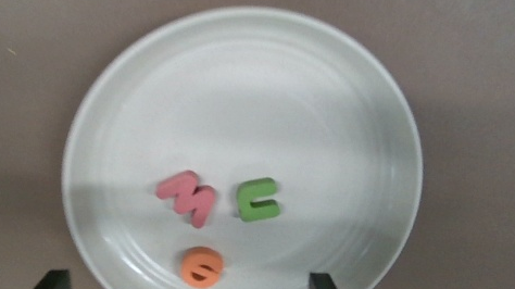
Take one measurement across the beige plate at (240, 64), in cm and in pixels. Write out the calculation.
Real size ≈ 19.7 cm
Edge pixels: (62, 176), (422, 176)
Size in the image = 422 - 62 = 360 px
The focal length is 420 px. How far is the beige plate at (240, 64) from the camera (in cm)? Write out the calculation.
Depth = focal length * real size / size in the image = 420 * 19.7 / 360 = 23.0 cm
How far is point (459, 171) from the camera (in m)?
0.261
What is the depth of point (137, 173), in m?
0.247
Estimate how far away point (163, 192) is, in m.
0.246
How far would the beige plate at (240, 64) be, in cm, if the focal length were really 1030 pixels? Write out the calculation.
Depth = focal length * real size / size in the image = 1030 * 19.7 / 360 = 56.4 cm
